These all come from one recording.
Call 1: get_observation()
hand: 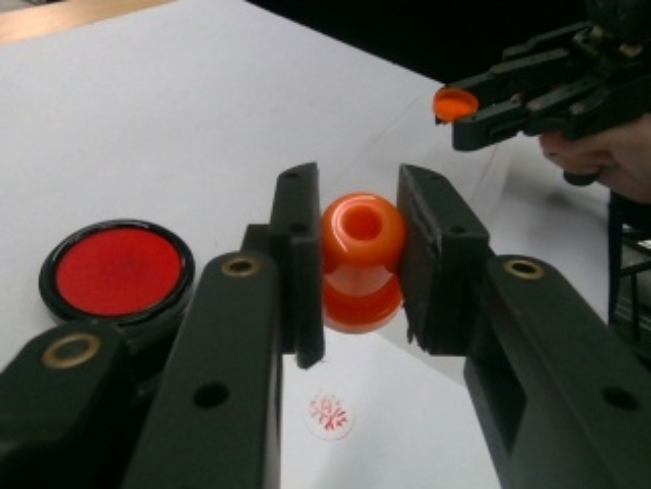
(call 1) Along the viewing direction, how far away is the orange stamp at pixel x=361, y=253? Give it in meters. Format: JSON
{"answer_m": 0.095}

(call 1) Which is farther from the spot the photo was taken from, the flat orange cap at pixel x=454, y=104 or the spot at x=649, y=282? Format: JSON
{"answer": "spot at x=649, y=282"}

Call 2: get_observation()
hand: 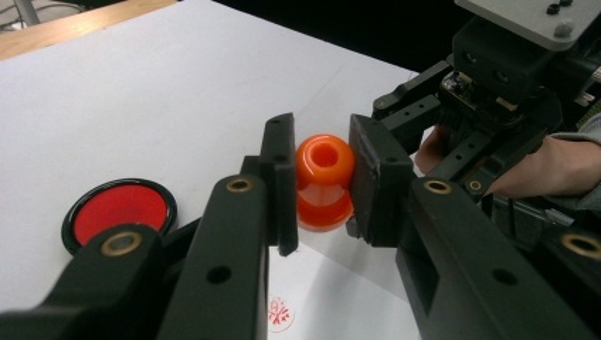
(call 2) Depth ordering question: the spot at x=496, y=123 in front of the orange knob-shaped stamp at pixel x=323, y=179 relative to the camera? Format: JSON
{"answer": false}

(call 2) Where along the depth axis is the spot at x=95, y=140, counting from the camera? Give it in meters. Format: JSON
{"answer_m": 0.264}

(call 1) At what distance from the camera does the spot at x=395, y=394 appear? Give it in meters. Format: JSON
{"answer_m": 0.209}

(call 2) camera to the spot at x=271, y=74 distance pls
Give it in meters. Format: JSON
{"answer_m": 0.392}

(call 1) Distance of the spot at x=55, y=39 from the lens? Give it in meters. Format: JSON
{"answer_m": 0.382}

